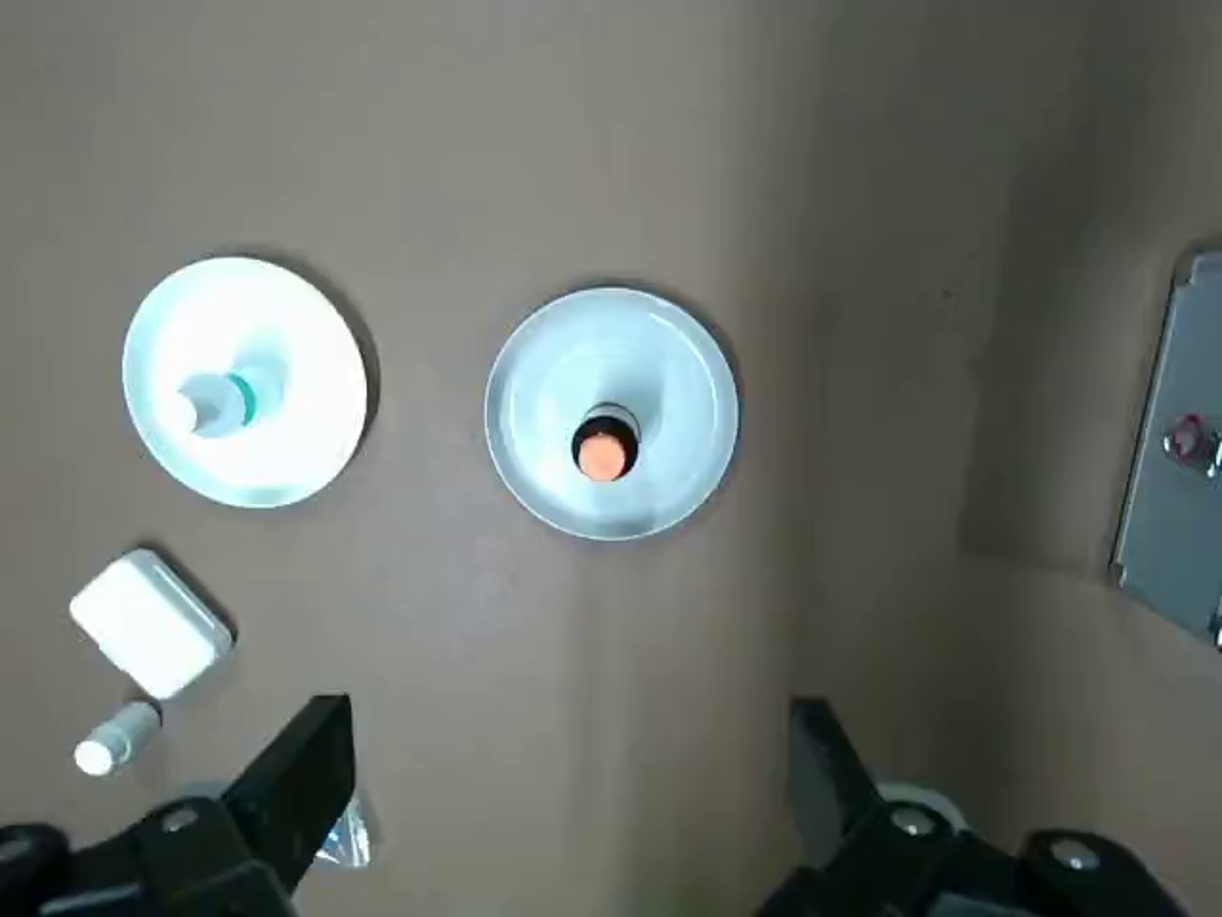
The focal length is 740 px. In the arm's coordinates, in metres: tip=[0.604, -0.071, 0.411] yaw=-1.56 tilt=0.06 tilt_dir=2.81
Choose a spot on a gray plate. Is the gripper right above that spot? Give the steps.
Gray plate: at (529, 480)
Going straight down, the gripper lands at: (619, 459)
Gap right in the picture: about -0.071 m
Gap up in the picture: about -0.031 m
Picture right, in the arm's axes = (cos(yaw), sin(yaw)) = (cos(-1.56), sin(-1.56)) = (0.011, -1.000)
Picture up, in the arm's axes = (-sin(yaw), cos(yaw)) = (1.000, 0.011)
Move = gap right * picture right + gap up * picture up = -0.071 * (0.011, -1.000) + (-0.031) * (1.000, 0.011) = (-0.032, 0.071) m
Target = tip + move = (0.604, -0.071) + (-0.032, 0.071) = (0.572, 0.000) m
Length of the move = sqrt((-0.032)^2 + 0.071^2) = 0.078 m
Lined up (within 0.02 m)? 0.078 >= 0.02, so no
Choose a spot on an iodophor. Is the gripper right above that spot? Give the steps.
Iodophor: at (606, 453)
Going straight down, the gripper lands at: (619, 459)
Gap right in the picture: about -0.009 m
Gap up in the picture: about 0.004 m
Picture right, in the arm's axes = (cos(yaw), sin(yaw)) = (cos(-1.56), sin(-1.56)) = (0.011, -1.000)
Picture up, in the arm's axes = (-sin(yaw), cos(yaw)) = (1.000, 0.011)
Move = gap right * picture right + gap up * picture up = -0.009 * (0.011, -1.000) + 0.004 * (1.000, 0.011) = (0.004, 0.009) m
Target = tip + move = (0.604, -0.071) + (0.004, 0.009) = (0.608, -0.062) m
Length of the move = sqrt(0.004^2 + 0.009^2) = 0.010 m
Lined up (within 0.02 m)? 0.010 < 0.02, so yes
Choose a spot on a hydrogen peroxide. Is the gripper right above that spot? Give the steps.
Hydrogen peroxide: at (216, 405)
Going straight down, the gripper lands at: (619, 459)
Gap right in the picture: about -0.277 m
Gap up in the picture: about 0.032 m
Picture right, in the arm's axes = (cos(yaw), sin(yaw)) = (cos(-1.56), sin(-1.56)) = (0.011, -1.000)
Picture up, in the arm's axes = (-sin(yaw), cos(yaw)) = (1.000, 0.011)
Move = gap right * picture right + gap up * picture up = -0.277 * (0.011, -1.000) + 0.032 * (1.000, 0.011) = (0.029, 0.277) m
Target = tip + move = (0.604, -0.071) + (0.029, 0.277) = (0.633, 0.206) m
Length of the move = sqrt(0.029^2 + 0.277^2) = 0.279 m
Lined up (within 0.02 m)? 0.279 >= 0.02, so no
